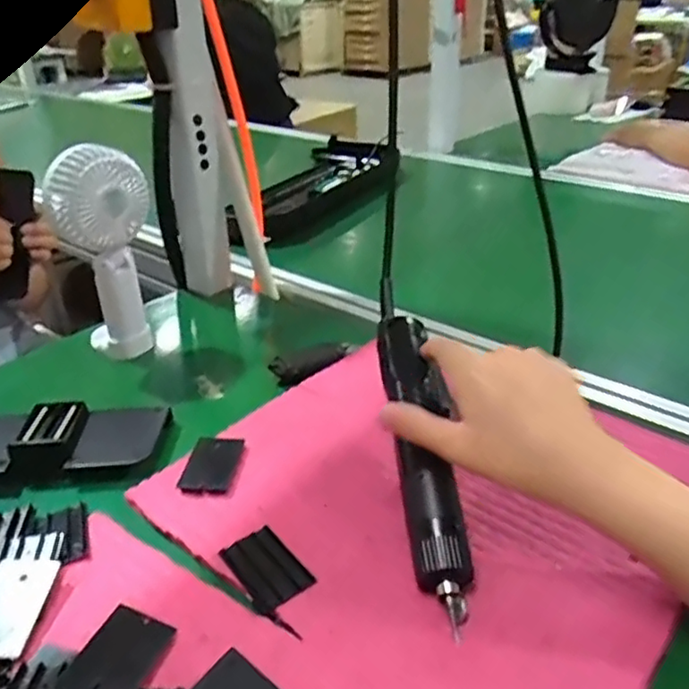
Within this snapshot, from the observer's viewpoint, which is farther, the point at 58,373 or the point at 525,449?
the point at 58,373

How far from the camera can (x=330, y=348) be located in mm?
589

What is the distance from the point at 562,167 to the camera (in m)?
1.20

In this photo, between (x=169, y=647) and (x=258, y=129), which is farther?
(x=258, y=129)

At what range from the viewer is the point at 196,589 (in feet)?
1.22

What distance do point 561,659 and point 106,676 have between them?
230 mm

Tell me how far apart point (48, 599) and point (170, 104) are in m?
0.47

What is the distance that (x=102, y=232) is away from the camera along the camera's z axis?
1.801 feet

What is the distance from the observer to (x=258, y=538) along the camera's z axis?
400 millimetres

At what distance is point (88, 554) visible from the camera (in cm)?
39.3

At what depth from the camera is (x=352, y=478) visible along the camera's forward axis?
1.475ft

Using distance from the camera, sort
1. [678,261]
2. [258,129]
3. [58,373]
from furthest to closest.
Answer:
[258,129]
[678,261]
[58,373]

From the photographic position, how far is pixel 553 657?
32.9cm

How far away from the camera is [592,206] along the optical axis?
1.10 m

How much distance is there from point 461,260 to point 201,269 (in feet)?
3.06

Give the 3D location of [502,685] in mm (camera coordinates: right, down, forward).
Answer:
(79, 171, 318)

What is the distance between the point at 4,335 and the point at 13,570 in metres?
0.68

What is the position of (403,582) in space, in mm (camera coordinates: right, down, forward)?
(34, 139, 370)

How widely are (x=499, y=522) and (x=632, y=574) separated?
8.2 centimetres

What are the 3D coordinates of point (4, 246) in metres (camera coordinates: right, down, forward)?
(-0.405, -0.117, 0.757)

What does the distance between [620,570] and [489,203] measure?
1.07 metres

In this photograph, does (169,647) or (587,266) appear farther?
(587,266)

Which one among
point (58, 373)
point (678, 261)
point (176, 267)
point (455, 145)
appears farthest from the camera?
point (455, 145)
